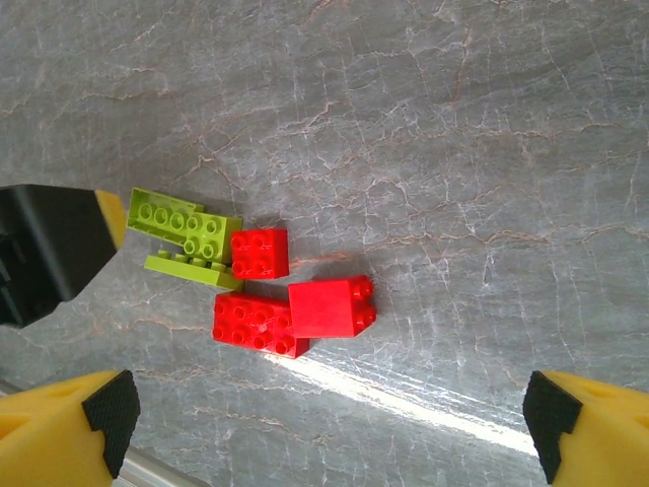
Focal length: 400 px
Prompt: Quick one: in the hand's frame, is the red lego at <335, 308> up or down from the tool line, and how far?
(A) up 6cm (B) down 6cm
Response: (B) down 6cm

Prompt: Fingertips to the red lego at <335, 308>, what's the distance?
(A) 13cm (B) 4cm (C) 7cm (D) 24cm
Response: (A) 13cm

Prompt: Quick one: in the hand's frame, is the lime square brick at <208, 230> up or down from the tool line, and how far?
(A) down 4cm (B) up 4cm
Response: (A) down 4cm

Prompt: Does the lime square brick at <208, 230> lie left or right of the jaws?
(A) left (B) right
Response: (A) left

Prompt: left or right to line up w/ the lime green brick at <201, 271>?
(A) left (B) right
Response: (A) left

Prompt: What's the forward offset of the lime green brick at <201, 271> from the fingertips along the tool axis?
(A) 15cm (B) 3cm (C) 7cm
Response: (A) 15cm

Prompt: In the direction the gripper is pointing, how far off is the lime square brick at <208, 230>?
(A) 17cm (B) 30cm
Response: (A) 17cm

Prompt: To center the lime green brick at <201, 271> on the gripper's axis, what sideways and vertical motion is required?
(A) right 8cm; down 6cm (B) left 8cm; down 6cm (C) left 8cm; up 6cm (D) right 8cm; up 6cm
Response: (B) left 8cm; down 6cm

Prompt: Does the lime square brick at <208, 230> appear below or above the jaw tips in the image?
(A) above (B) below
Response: (A) above

